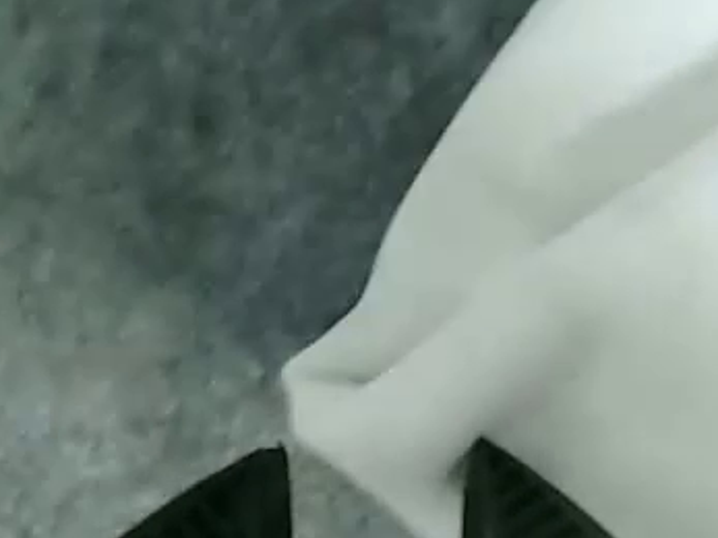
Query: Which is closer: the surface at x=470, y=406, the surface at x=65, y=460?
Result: The surface at x=470, y=406 is closer to the camera.
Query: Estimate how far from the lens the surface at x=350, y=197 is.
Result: Close to 138 mm.
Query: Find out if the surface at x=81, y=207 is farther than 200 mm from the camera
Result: No
